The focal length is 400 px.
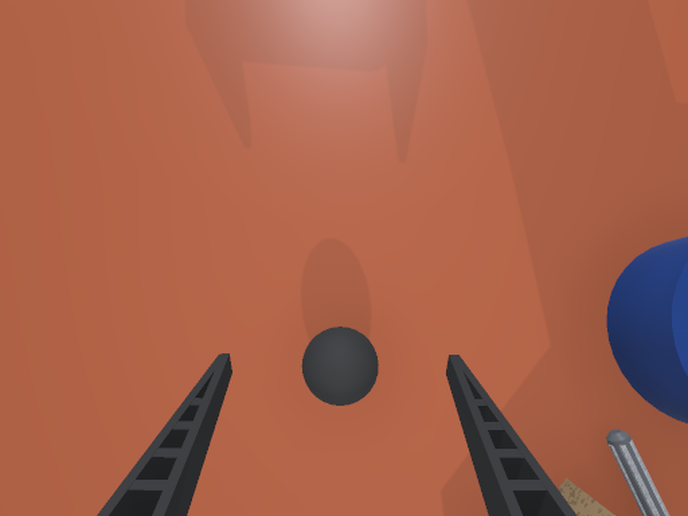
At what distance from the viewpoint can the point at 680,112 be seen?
23.9cm

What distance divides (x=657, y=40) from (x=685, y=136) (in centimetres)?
6.5

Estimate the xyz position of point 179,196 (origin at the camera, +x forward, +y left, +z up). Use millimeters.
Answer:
(248, 103, 38)

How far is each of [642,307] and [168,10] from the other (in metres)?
0.34

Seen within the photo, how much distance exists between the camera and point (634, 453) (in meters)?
0.20

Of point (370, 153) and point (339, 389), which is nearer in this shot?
point (339, 389)

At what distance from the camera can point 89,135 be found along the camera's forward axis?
25.9 centimetres

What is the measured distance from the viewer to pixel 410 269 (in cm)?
23.3

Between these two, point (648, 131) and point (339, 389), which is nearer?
point (339, 389)

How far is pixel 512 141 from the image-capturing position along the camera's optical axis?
9.54 inches

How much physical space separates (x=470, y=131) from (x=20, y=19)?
1.047 feet

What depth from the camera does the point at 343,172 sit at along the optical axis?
0.804 feet

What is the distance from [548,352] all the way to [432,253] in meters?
0.09

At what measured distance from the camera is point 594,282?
0.741ft

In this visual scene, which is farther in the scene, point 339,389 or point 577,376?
point 577,376

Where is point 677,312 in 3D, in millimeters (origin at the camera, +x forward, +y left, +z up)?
(175, -148, -24)

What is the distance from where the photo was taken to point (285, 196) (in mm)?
245
